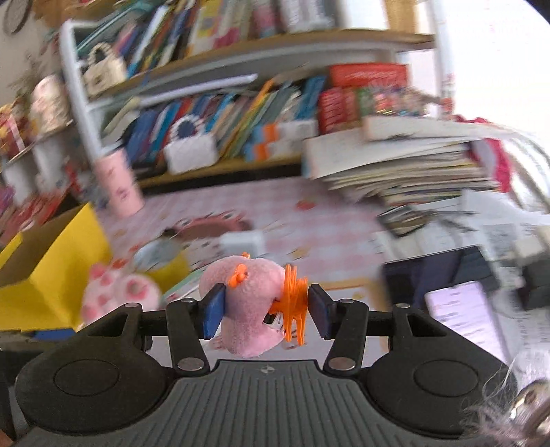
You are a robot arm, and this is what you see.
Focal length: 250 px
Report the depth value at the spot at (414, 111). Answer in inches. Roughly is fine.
20 in

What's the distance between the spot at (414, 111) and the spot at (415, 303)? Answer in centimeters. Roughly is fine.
50 cm

